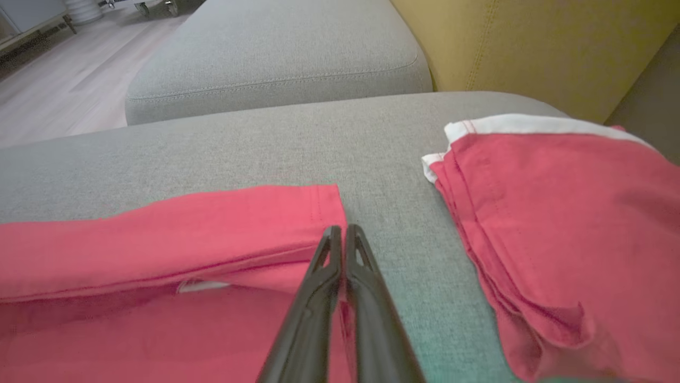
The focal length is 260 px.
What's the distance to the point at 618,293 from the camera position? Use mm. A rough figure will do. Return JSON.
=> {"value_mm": 111}
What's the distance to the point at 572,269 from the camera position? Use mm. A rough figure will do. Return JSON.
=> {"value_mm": 120}
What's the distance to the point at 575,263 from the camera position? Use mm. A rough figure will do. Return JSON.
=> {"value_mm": 121}
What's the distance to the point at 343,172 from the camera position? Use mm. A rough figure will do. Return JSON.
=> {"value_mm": 202}
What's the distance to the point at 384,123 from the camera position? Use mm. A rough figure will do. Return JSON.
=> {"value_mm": 251}
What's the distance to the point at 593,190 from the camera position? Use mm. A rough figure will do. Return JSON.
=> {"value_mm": 135}
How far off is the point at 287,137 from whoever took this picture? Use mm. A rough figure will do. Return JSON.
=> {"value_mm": 241}
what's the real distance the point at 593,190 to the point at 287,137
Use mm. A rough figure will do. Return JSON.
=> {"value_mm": 220}
